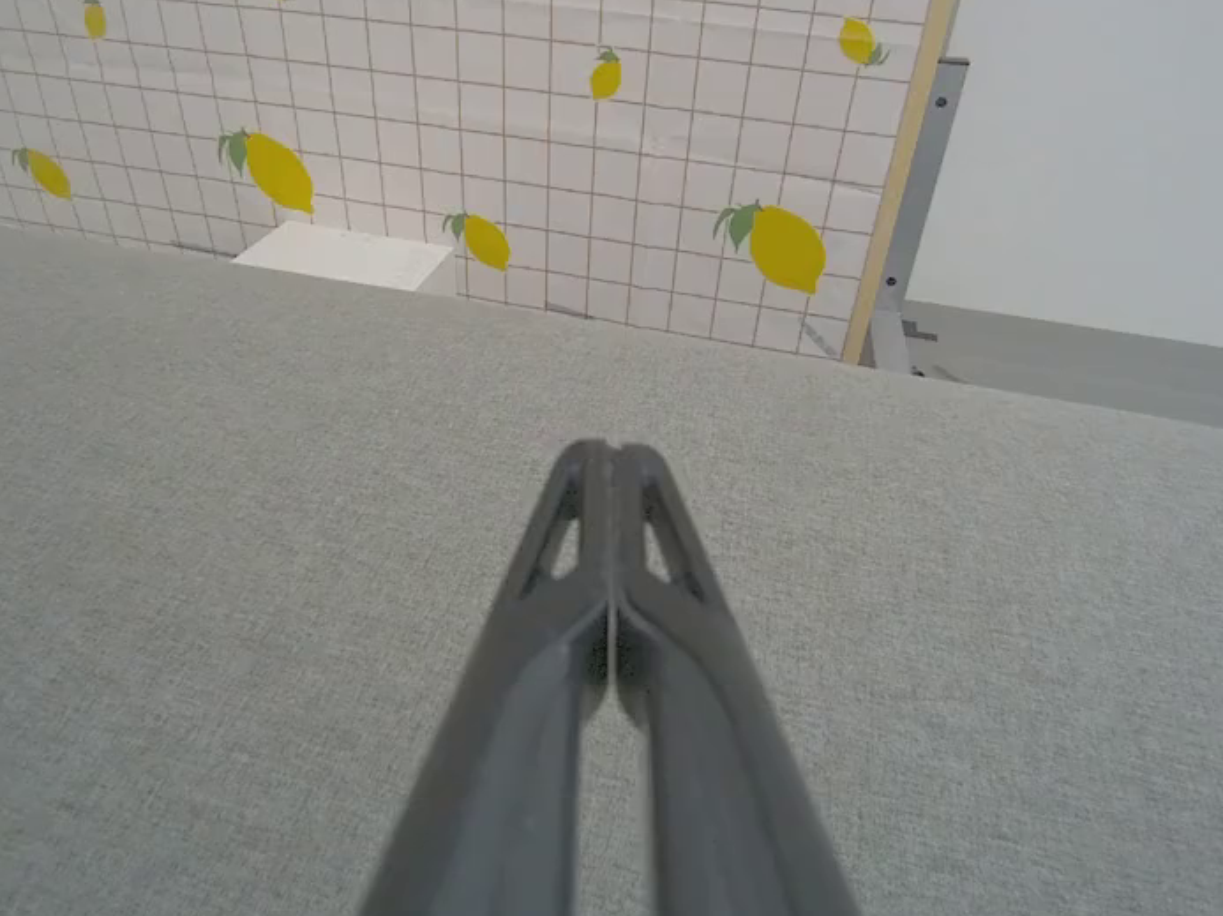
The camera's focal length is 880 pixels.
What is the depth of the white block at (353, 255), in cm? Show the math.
Real span: about 23.5 cm
Opposite edges: (259, 241), (456, 272)
Apparent span = sqrt((456 - 259)^2 + (272 - 241)^2) = 199 px
Distance from the camera = focal length * real span / apparent span = 880 * 23.5 / 199 = 103.9 cm
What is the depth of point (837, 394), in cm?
41.0
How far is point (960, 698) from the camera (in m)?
0.264
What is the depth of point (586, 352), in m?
0.428
